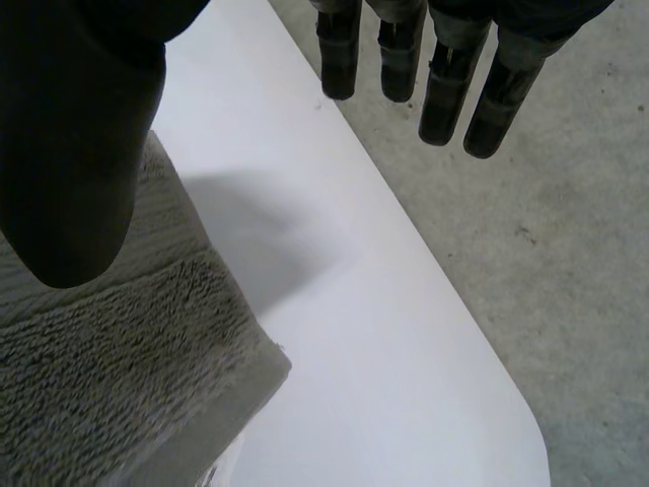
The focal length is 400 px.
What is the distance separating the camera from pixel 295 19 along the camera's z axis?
53.0cm

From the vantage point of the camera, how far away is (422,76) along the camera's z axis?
0.482 meters

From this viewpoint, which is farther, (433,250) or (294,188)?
(433,250)

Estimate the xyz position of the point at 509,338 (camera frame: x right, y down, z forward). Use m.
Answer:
(0.240, 0.125, 0.507)

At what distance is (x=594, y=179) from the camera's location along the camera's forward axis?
16.88 inches

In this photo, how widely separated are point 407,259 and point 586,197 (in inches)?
8.16

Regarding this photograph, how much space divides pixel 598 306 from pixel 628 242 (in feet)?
0.260

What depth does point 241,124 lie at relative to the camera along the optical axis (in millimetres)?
363

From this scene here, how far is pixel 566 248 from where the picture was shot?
455 millimetres

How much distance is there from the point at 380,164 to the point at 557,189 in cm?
20.8

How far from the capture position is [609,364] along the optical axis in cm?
46.4

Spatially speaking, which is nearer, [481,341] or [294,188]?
[294,188]

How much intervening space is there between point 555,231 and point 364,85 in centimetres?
29.1

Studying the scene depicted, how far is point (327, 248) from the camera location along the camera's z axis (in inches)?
14.18

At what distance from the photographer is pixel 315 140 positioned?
438mm

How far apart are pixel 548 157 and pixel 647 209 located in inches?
4.37

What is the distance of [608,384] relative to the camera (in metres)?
0.470

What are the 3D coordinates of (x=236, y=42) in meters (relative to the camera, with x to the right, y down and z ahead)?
(-0.088, -0.208, 0.417)

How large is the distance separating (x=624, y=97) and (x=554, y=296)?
226 millimetres

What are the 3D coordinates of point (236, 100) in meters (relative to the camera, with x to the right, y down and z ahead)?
(-0.079, -0.130, 0.372)
